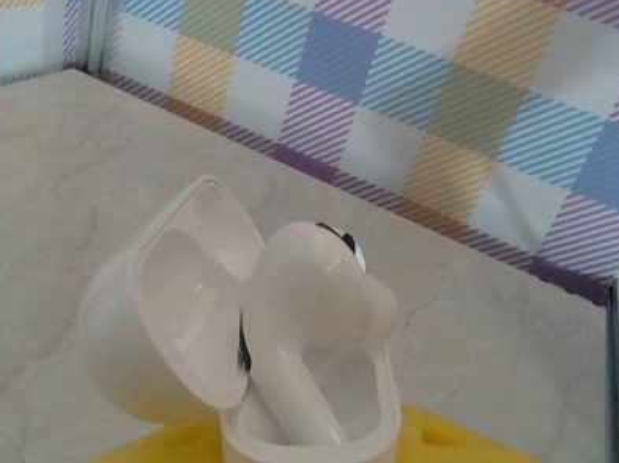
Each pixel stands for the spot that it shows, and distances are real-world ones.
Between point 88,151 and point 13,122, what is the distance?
0.09m

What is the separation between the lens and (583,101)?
0.65 meters

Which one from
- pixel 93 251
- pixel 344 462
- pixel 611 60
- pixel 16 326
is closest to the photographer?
pixel 344 462

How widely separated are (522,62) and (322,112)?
0.24 meters

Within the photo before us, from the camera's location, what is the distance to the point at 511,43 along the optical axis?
0.66m

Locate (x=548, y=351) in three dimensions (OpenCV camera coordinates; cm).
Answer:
(21.3, 10.7, 55.2)

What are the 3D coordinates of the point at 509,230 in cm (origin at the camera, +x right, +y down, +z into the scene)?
(23.8, -0.1, 73.7)

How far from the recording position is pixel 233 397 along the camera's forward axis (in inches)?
2.68

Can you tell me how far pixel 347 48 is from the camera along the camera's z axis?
28.69 inches

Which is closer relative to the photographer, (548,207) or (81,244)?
(81,244)

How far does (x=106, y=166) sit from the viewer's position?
619mm

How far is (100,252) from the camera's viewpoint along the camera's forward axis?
1.647 feet

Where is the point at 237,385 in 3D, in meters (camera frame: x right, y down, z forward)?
(-0.008, 0.017, 0.070)

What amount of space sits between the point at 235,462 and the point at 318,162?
74.6cm

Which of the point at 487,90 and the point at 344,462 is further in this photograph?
the point at 487,90

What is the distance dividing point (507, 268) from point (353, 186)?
0.743 feet

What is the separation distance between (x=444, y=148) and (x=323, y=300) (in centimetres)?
68.1

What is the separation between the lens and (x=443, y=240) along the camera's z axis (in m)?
0.68

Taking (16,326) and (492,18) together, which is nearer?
(16,326)

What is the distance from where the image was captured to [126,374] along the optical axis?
2.54 inches

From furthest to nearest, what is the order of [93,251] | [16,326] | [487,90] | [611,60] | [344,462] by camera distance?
[487,90] → [611,60] → [93,251] → [16,326] → [344,462]

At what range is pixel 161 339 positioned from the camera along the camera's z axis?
63mm

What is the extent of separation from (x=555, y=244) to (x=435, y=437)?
69.9 cm
